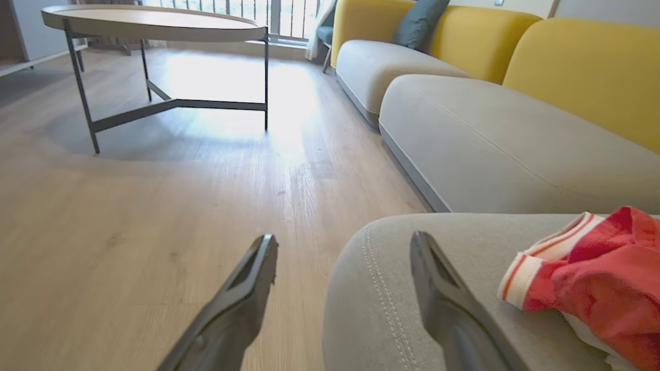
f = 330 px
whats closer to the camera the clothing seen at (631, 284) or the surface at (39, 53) The clothing seen at (631, 284)
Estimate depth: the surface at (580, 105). 1.149 m
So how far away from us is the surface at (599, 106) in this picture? 1.077 m
